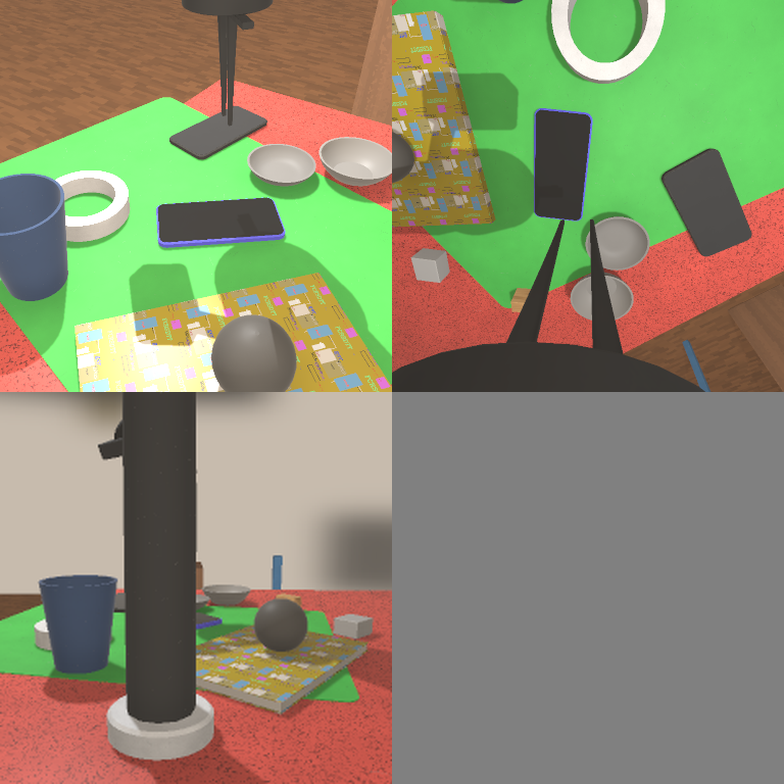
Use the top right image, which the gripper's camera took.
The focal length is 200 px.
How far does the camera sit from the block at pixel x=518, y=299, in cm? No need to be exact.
I'd say 33 centimetres.
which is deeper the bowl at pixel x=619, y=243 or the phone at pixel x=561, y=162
The bowl is the more distant one.
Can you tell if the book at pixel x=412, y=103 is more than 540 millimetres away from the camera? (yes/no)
No
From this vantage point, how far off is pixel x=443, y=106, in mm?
Somewhere near 233 millimetres.
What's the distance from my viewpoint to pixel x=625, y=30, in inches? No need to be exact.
The camera is 8 inches from pixel x=625, y=30.
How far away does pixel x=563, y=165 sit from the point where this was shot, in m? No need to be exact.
0.26 metres from the camera.
